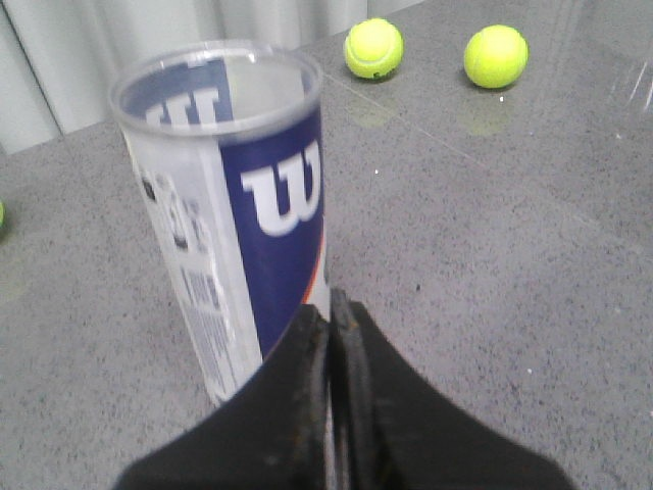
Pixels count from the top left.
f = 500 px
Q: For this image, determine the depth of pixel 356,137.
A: 510 mm.
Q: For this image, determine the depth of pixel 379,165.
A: 473 mm.
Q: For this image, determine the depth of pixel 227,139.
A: 161 mm.
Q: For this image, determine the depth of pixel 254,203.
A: 178 mm.
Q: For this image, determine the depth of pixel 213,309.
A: 212 mm.
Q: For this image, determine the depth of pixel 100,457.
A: 291 mm.
